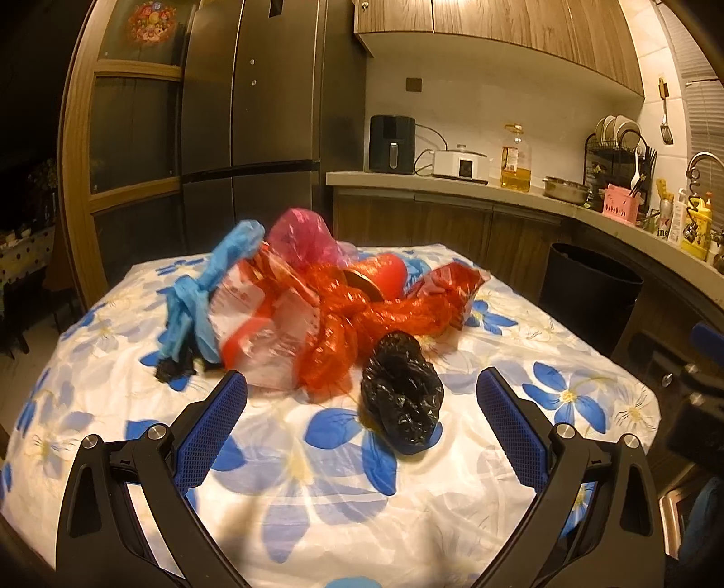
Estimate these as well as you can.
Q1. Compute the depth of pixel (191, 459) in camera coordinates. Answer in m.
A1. 0.061 m

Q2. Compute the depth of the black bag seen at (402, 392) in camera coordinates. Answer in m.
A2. 0.192 m

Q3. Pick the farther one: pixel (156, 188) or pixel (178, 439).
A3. Pixel (156, 188)

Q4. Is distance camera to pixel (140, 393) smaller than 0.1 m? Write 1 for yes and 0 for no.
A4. 0

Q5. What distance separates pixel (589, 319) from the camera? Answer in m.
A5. 0.370 m

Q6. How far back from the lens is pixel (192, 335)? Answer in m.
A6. 0.224 m

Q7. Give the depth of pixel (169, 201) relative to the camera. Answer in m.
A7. 1.099 m

